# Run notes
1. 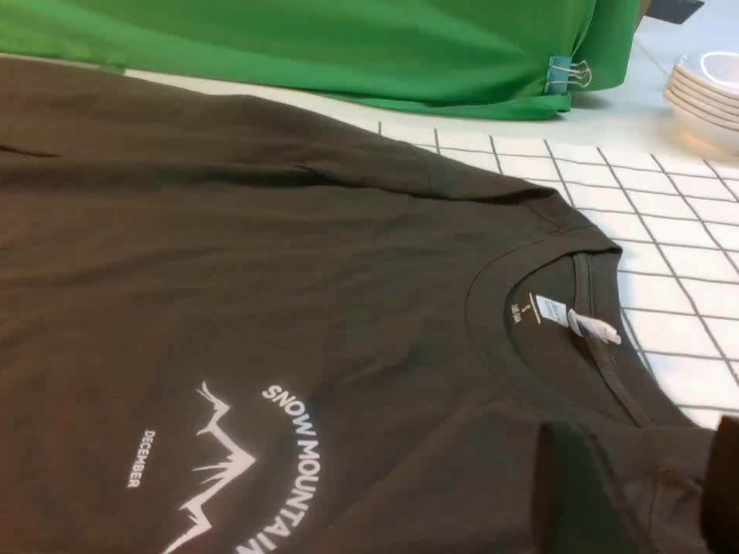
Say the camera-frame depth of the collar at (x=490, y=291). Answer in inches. Roughly 15.7 inches from the viewpoint.
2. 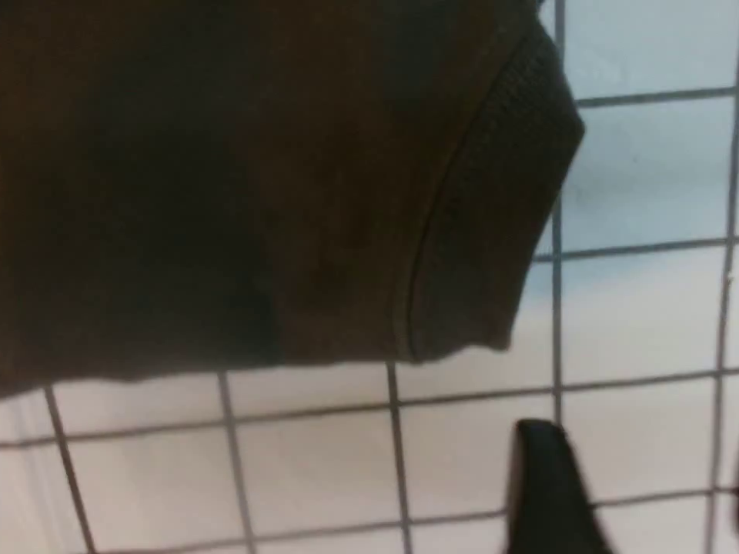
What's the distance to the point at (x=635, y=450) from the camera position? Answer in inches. Around 7.9 inches.
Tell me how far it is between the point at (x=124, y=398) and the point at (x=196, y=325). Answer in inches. The distance is about 1.8 inches.
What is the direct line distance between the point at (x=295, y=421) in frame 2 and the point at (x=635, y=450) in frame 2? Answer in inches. It comes to 3.9 inches.
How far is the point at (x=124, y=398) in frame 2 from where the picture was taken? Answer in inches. That's 7.9 inches.
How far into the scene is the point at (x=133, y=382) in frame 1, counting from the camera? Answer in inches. Maybe 12.5 inches.
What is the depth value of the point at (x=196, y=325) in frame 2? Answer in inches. 6.8 inches from the camera.
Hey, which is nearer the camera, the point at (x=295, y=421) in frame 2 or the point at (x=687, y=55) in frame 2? The point at (x=687, y=55) in frame 2 is the nearer one.
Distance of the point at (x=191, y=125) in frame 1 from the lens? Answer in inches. Maybe 20.7 inches.
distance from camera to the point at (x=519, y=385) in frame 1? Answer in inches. I'd say 13.2 inches.
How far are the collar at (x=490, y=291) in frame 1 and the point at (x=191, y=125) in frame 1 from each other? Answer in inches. Looks like 10.5 inches.
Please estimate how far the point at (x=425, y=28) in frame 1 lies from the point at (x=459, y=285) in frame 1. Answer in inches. Straight line: 10.8 inches.
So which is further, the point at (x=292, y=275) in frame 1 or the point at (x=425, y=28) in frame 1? The point at (x=425, y=28) in frame 1 is deeper.
